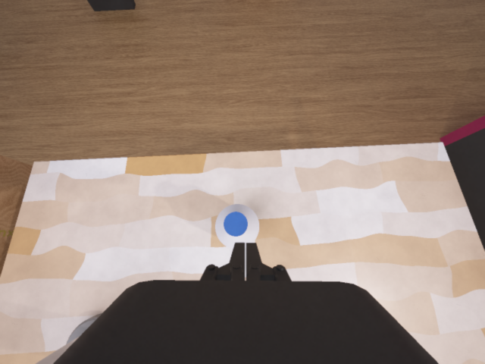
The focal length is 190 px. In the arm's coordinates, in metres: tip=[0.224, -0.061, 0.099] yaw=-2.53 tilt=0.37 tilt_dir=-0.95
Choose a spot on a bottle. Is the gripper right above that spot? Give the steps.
Bottle: pixel (236, 225)
Where the gripper would land: (245, 243)
Offset right in the image ≈ -0.011 m
Offset up in the image ≈ 0.022 m
Image right, in the arm's axes = (cos(yaw), sin(yaw)) = (cos(-2.53), sin(-2.53)) = (-0.819, -0.574)
Image up, in the arm's axes = (-sin(yaw), cos(yaw)) = (0.574, -0.819)
Move = offset right · image right + offset up · image up = -0.011 · (-0.819, -0.574) + 0.022 · (0.574, -0.819) = (0.022, -0.012) m
Goal = tip + move = (0.224, -0.061) + (0.022, -0.012) = (0.246, -0.073) m
Length of the move = √(0.022² + (-0.012)²) = 0.025 m
Lined up (within 0.02 m)? 0.025 ≥ 0.02, so no
